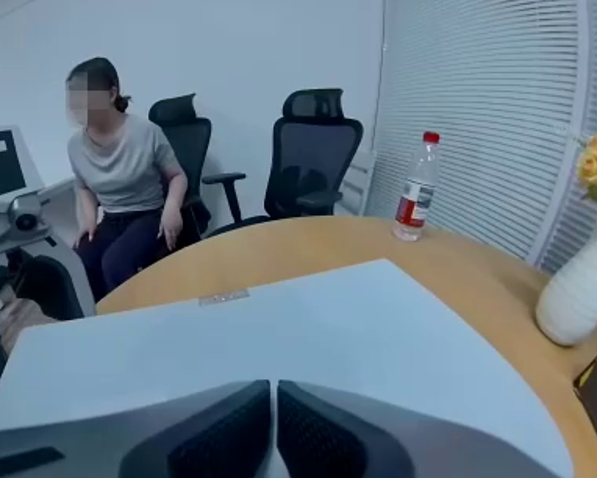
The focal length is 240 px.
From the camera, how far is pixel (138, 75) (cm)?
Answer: 115.4 cm
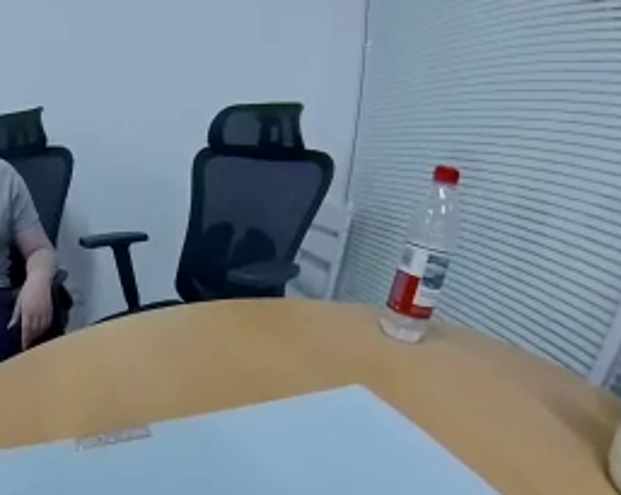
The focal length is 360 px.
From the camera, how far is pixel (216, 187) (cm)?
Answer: 130.3 cm
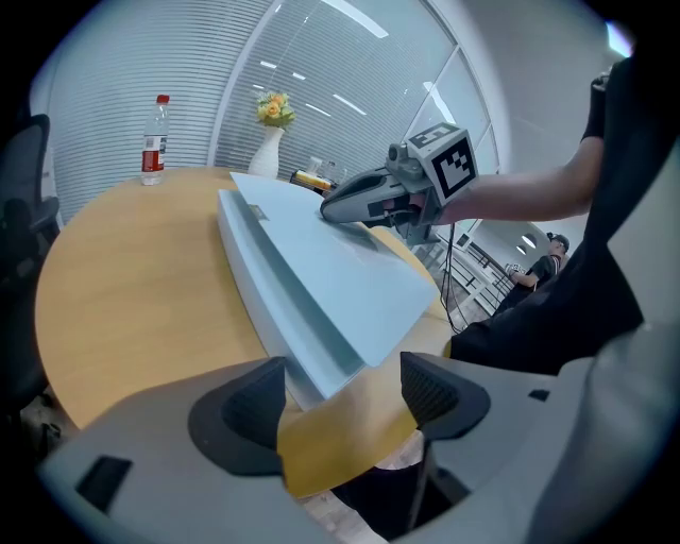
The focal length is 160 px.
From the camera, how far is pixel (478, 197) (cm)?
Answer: 17.1 cm
